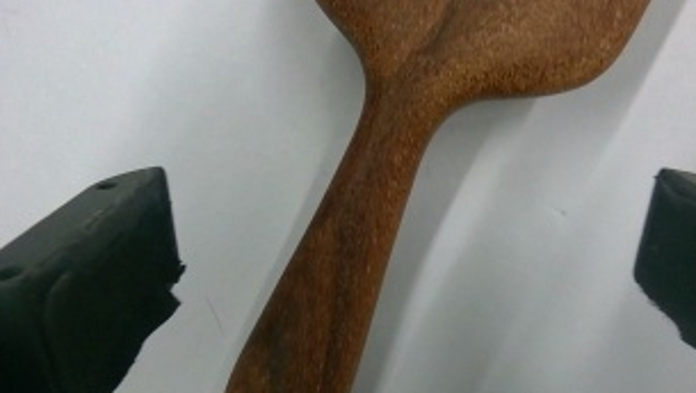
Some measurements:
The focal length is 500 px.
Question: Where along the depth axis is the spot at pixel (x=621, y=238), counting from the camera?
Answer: Estimated at 130 mm.

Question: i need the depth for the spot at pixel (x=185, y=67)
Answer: The camera is 149 mm from the spot at pixel (x=185, y=67).

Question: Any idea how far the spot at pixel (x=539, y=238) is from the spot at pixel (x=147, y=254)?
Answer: Estimated: 99 mm.

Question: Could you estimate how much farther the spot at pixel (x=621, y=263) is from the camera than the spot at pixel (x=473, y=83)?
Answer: The spot at pixel (x=621, y=263) is 23 mm farther back.

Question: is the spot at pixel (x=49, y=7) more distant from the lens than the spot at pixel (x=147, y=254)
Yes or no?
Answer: yes

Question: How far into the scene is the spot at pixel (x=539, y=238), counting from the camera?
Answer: Around 133 mm.

